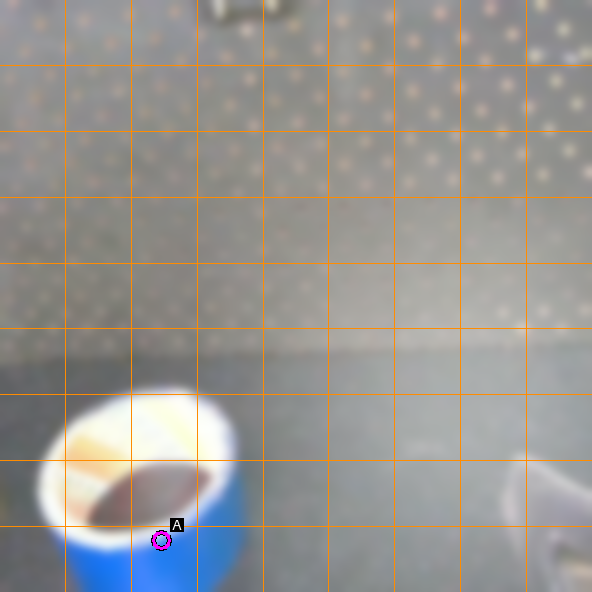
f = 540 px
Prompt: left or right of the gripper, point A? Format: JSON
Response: {"answer": "left"}

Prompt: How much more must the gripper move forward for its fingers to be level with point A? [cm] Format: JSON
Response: {"answer_cm": 6.1}

